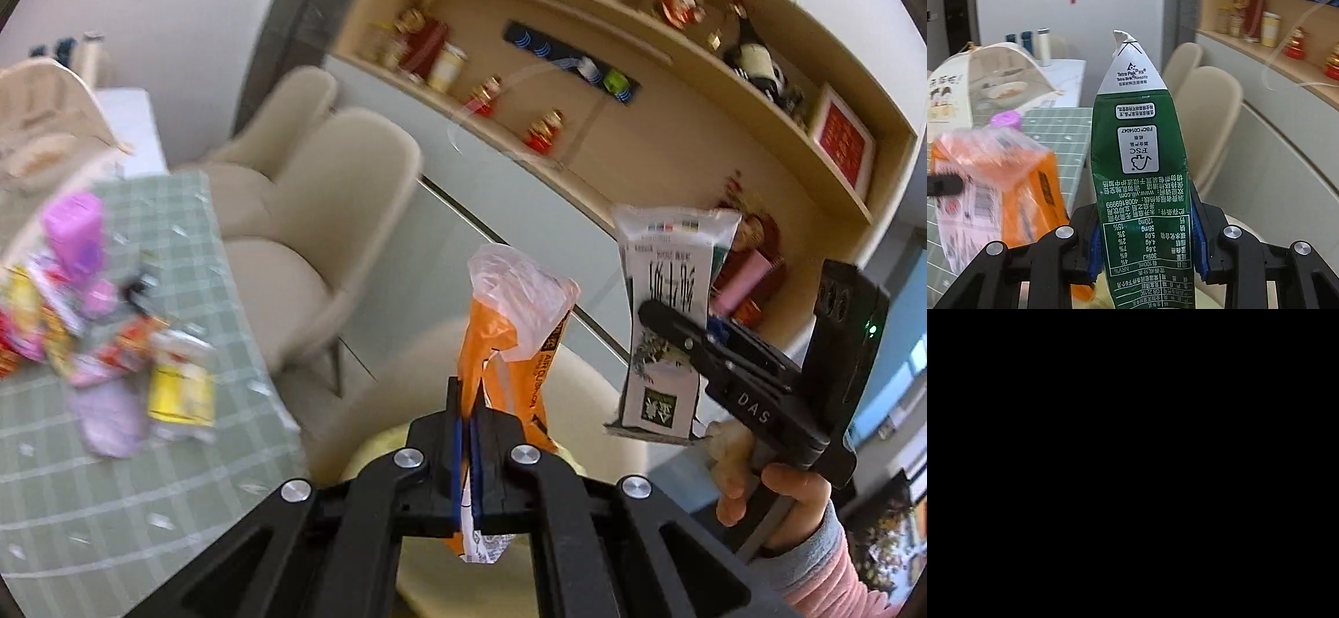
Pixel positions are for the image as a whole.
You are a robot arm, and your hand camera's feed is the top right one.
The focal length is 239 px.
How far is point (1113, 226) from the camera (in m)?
0.083
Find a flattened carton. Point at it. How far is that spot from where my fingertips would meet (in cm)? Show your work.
Where the fingertips would meet: pixel (1149, 194), depth ≈ 12.9 cm
Flattened carton: pixel (1143, 177), depth ≈ 8.6 cm
Forward = object depth - fingertip depth = 8.6 - 12.9 = -4.3 cm
Right of the fingertips ≈ -0.2 cm
Down from the fingertips ≈ -1.9 cm
Distance = √(forward² + right² + down²) = √((-4.3)² + (-0.2)² + (-1.9)²) = 4.7 cm
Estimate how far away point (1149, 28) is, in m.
2.098
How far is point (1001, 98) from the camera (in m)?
0.766
